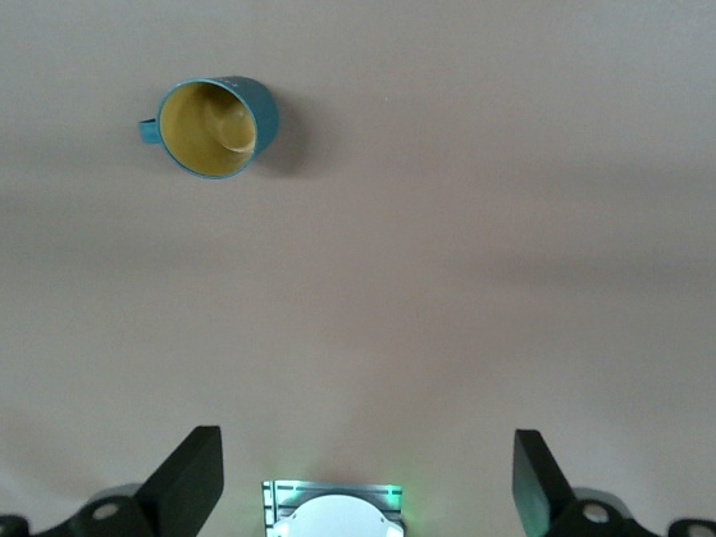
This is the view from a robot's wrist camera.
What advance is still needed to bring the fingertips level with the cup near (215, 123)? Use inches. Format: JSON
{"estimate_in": 13.9}
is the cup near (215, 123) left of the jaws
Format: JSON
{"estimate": true}
